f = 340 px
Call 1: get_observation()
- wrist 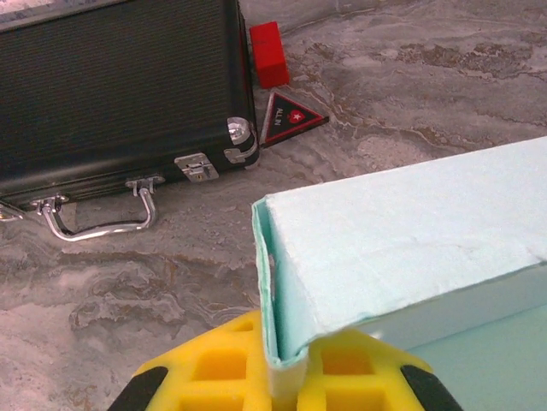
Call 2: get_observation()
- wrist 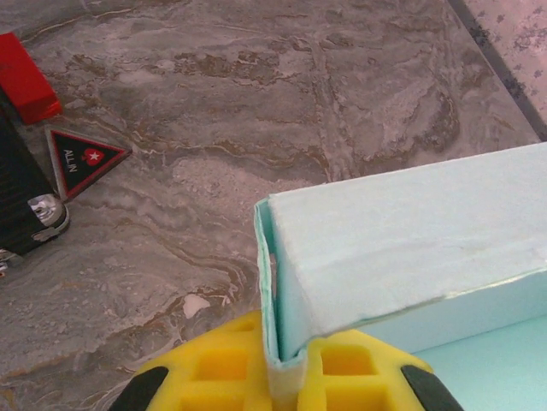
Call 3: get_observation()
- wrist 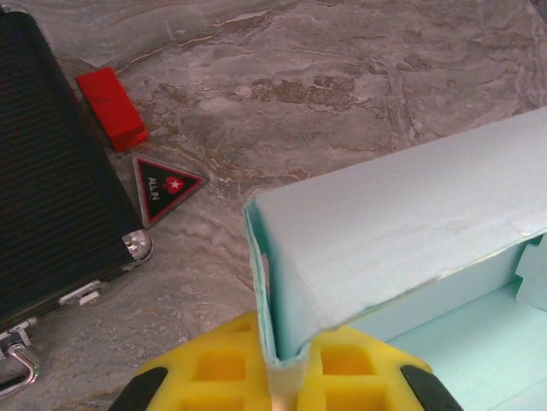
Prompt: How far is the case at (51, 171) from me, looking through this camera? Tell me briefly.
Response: The case at (51, 171) sits about 21.3 cm away.

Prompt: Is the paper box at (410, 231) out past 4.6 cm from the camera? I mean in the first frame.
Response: yes

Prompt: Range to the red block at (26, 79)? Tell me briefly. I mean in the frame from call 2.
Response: It's 25.6 cm away.

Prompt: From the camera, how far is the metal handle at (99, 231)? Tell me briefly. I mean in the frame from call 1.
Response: Somewhere near 30.6 cm.

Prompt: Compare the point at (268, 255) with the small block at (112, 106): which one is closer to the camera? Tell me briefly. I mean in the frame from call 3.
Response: The point at (268, 255) is in front.

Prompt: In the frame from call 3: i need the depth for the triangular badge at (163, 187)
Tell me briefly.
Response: 28.7 cm, roughly.

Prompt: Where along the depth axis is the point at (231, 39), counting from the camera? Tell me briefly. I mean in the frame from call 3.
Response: Its depth is about 35.2 cm.

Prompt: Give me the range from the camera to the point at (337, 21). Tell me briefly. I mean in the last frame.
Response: 39.6 cm, roughly.

